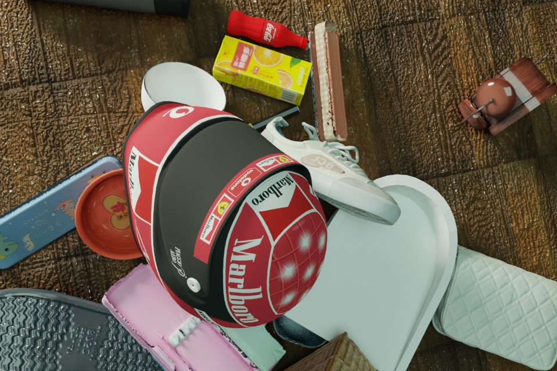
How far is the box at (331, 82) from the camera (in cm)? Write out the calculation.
Edge pixels: (321, 22), (332, 141)
Physical size across the line of sight ≈ 18.1 cm
Apparent size = √((332 − 321)² + (141 − 22)²) = 120 px
Focal length ≈ 530 px
Distance from the camera = focal length × physical size / apparent size = 530 × 18.1 / 120 = 79.9 cm
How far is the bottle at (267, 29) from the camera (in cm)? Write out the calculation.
Edge pixels: (228, 20), (307, 42)
Physical size across the line of sight ≈ 12.3 cm
Apparent size = √((307 − 228)² + (42 − 20)²) = 82 px
Distance from the camera = focal length × physical size / apparent size = 530 × 12.3 / 82 = 79.5 cm
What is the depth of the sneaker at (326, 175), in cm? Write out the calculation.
Edge pixels: (280, 116), (375, 222)
Physical size across the line of sight ≈ 19.5 cm
Apparent size = √((375 − 280)² + (222 − 116)²) = 142 px
Distance from the camera = focal length × physical size / apparent size = 530 × 19.5 / 142 = 72.8 cm
